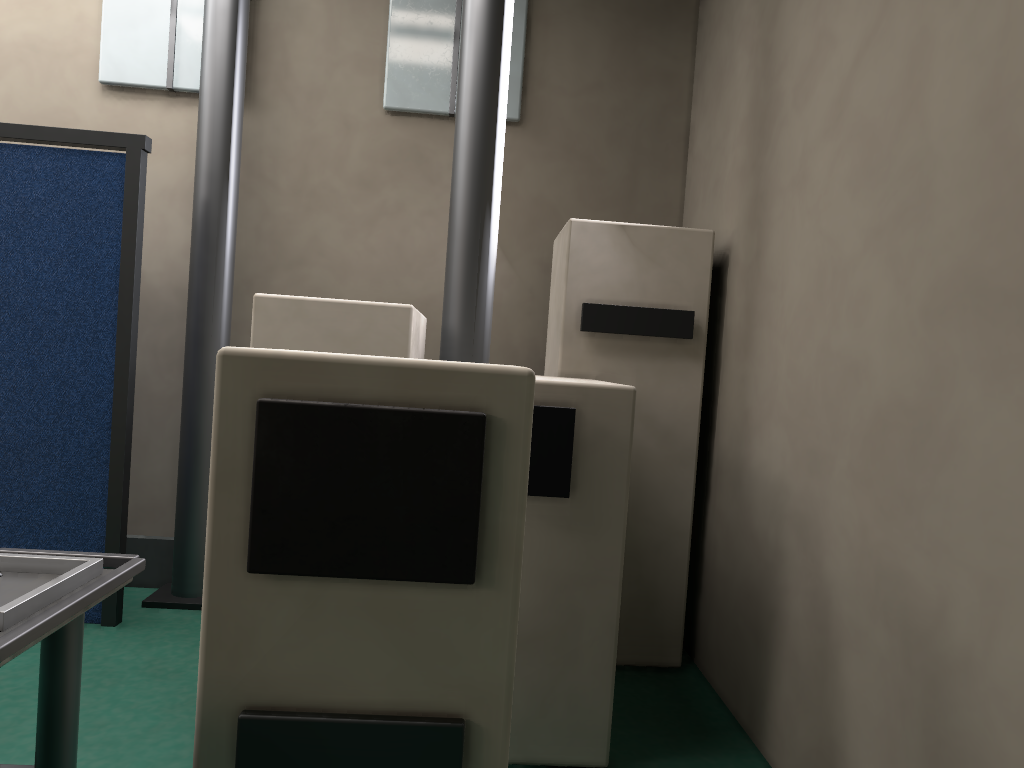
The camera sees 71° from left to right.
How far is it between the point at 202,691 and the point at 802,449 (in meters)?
2.31

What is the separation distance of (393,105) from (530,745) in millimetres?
3814

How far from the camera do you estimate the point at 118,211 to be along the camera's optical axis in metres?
3.90

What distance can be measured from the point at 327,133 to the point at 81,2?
1738 mm

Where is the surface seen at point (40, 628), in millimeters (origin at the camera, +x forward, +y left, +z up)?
(1736, 1145, -594)

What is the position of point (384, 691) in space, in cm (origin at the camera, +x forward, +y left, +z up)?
(181.0, 32.3, -77.9)

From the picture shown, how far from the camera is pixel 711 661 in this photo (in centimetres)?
375.6

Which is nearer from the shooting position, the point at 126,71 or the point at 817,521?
the point at 817,521

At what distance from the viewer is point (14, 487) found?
391.8cm

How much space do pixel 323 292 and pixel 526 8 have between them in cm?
228.9

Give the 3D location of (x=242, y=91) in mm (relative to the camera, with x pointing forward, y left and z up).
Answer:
(4381, 1652, 1793)

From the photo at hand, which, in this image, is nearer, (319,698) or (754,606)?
(319,698)

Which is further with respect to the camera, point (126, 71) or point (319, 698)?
point (126, 71)

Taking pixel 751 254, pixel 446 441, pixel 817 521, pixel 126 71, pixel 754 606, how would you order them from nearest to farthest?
pixel 446 441, pixel 817 521, pixel 754 606, pixel 751 254, pixel 126 71

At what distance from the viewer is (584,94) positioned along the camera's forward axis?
4772mm

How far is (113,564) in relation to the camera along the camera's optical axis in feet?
7.53

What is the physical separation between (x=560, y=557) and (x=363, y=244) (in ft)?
8.99

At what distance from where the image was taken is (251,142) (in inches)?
183.33

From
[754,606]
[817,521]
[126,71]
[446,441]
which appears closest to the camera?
[446,441]

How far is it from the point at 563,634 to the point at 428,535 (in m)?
1.32

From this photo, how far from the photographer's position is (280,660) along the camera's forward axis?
1.79m

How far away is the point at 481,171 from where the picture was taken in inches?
139.20

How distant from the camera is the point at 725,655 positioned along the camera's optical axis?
3570mm
